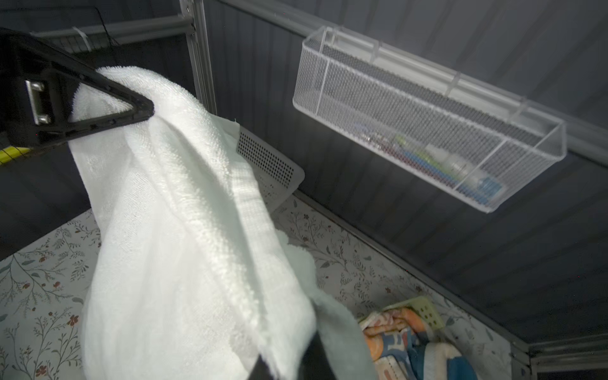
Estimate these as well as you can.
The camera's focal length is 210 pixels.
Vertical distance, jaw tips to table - 47.1 centimeters
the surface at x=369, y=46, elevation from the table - 45.8 centimeters
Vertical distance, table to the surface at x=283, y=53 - 37.9 centimeters
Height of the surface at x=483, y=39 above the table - 51.1 centimeters
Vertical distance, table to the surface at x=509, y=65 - 49.2 centimeters
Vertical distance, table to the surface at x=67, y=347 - 0.0 centimeters
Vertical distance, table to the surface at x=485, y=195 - 36.0 centimeters
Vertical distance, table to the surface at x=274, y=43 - 39.0 centimeters
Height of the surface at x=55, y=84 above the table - 48.1 centimeters
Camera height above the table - 57.4 centimeters
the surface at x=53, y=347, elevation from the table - 0.0 centimeters
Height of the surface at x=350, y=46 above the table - 44.8 centimeters
